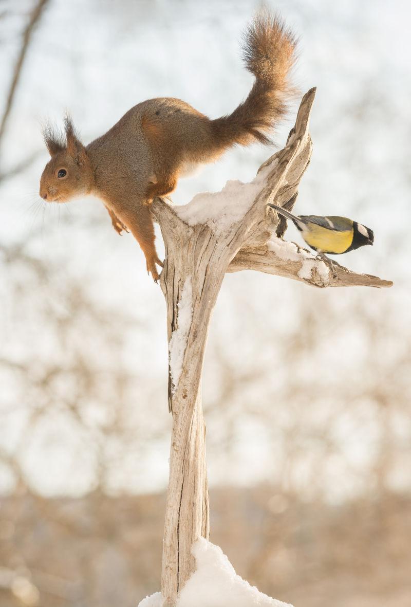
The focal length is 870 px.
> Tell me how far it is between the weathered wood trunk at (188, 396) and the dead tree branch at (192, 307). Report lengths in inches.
4.1
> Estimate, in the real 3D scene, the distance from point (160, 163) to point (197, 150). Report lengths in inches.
1.9
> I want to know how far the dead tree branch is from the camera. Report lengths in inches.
40.5
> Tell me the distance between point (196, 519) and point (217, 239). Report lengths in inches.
12.9
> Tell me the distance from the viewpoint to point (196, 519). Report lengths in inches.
39.5
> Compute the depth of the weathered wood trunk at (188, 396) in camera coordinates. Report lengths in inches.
39.9
